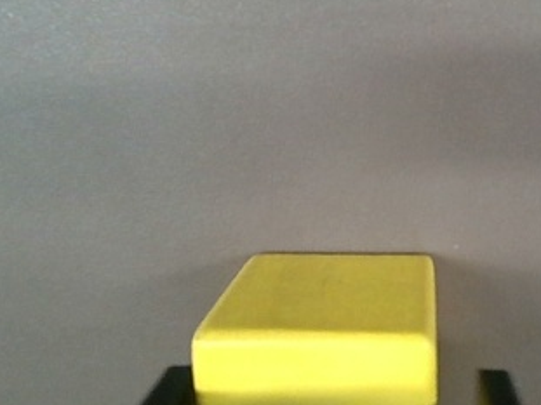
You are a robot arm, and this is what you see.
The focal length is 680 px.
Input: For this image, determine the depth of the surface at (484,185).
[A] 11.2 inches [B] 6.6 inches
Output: [B] 6.6 inches
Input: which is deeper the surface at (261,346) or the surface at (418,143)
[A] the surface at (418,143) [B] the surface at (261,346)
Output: [A] the surface at (418,143)
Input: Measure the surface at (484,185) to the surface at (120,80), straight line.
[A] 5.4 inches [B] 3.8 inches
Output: [B] 3.8 inches
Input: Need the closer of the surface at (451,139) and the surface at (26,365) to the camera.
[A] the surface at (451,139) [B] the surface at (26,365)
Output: [A] the surface at (451,139)
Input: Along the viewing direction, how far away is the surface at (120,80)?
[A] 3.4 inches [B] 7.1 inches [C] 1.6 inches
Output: [B] 7.1 inches
